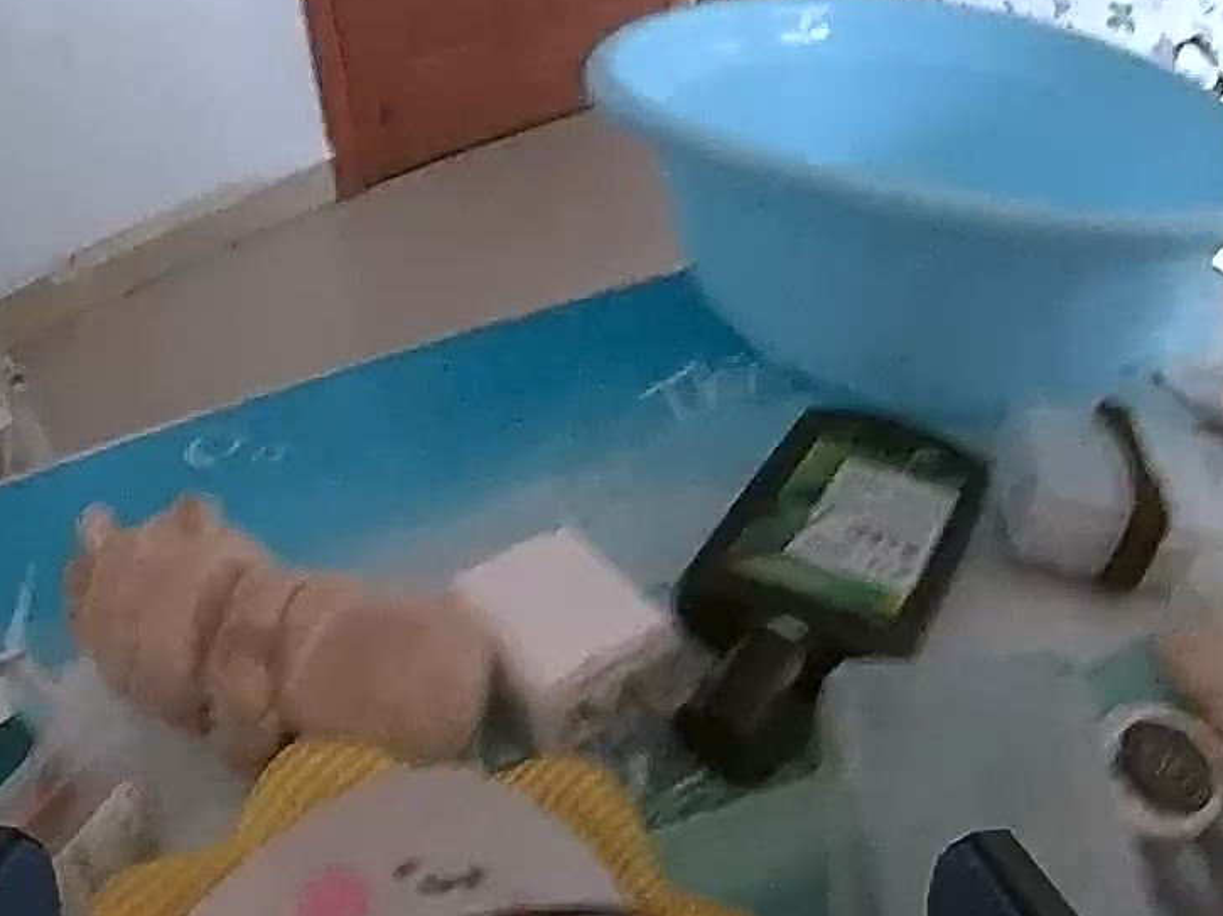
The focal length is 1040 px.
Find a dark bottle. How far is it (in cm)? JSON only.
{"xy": [824, 557], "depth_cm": 24.5}
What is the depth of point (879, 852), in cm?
17.6
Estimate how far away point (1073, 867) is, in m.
0.165
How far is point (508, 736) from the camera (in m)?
0.243
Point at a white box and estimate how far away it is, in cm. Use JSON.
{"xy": [571, 625], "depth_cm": 23.5}
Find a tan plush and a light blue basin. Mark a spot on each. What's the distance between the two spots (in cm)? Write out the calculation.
Tan plush: at (250, 625), depth ≈ 22.2 cm
Light blue basin: at (942, 203), depth ≈ 22.8 cm
Difference across the image ≈ 19.2 cm
Depth difference = 22.8 - 22.2 = 0.6 cm
Distance = √(difference across the image² + depth difference²) = √(19.2² + 0.6²) = 19.2 cm
